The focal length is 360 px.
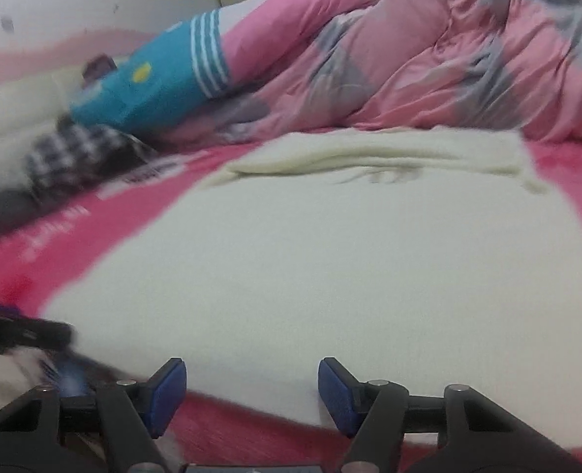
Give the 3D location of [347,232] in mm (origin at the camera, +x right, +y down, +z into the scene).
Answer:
(45, -4, 289)

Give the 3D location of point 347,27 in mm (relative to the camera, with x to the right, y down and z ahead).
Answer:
(133, -462, 713)

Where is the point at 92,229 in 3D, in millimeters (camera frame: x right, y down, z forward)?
(-270, -15, 453)

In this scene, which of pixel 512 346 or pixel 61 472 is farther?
pixel 512 346

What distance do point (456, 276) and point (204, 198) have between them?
324 mm

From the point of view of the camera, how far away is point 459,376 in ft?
0.470

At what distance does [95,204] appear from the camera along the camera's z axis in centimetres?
59.9

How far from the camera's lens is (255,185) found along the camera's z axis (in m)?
0.461

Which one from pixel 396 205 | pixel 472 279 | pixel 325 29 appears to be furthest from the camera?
pixel 325 29

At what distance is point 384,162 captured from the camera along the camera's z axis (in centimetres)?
43.8

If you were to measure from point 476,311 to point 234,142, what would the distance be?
71.1 centimetres

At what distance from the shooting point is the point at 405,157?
1.422 feet

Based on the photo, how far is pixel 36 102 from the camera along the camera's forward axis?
1025mm

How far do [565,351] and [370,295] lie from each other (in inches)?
4.62

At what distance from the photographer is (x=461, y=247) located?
0.784 ft

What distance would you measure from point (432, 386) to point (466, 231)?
0.154 m

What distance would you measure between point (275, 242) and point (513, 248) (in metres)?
0.183

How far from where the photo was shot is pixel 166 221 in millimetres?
393

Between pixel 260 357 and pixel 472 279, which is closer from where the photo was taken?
pixel 260 357

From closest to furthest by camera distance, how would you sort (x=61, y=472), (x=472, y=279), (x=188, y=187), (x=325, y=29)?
(x=61, y=472), (x=472, y=279), (x=188, y=187), (x=325, y=29)

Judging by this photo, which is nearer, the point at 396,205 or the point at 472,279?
the point at 472,279

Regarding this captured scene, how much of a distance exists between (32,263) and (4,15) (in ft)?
4.140

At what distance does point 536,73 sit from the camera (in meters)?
0.488
